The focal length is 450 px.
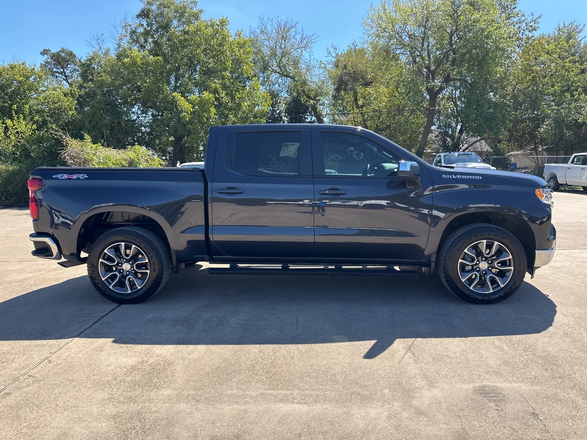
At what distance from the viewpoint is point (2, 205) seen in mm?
18250

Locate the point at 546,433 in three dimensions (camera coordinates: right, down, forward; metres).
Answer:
(1.54, 1.30, 2.73)

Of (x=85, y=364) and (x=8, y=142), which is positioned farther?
(x=8, y=142)

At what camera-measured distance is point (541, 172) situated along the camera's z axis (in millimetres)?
29281

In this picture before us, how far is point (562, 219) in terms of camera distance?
11523 mm

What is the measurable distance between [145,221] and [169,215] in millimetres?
522

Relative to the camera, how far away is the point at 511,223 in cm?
524

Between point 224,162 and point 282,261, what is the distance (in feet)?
4.30

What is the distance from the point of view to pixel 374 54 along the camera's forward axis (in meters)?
31.7

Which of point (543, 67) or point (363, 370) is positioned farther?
point (543, 67)

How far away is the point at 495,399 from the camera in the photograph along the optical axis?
10.3 ft

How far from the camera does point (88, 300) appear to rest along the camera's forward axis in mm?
5414

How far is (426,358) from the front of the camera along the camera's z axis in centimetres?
375

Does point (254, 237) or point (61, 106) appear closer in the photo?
point (254, 237)

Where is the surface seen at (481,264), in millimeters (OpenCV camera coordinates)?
(2076, 497, 4980)

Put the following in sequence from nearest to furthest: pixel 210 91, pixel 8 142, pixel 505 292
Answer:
pixel 505 292, pixel 8 142, pixel 210 91

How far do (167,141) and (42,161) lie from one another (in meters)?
7.56

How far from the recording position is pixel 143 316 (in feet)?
15.8

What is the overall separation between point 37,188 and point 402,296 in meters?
4.41

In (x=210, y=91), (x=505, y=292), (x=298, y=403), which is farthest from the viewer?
(x=210, y=91)

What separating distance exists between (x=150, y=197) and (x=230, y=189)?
0.90 meters

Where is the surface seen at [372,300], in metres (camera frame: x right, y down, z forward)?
(0.92, 0.94, 5.23)

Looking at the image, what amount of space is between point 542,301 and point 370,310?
2.04 m
